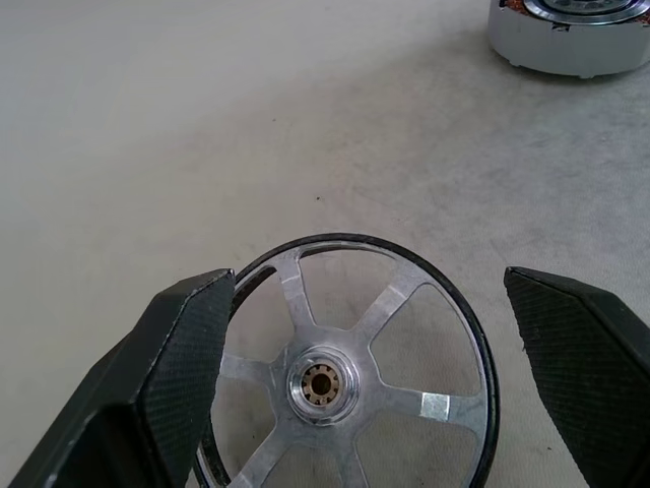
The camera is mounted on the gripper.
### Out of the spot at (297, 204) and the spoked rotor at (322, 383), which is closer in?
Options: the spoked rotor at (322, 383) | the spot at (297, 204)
the spoked rotor at (322, 383)

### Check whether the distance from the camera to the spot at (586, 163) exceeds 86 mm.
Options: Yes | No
Yes

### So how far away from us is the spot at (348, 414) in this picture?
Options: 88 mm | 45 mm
88 mm

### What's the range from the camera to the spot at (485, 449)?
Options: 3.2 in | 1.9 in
3.2 in

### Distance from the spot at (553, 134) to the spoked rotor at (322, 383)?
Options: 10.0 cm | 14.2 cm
14.2 cm

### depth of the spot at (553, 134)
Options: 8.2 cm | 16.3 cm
16.3 cm

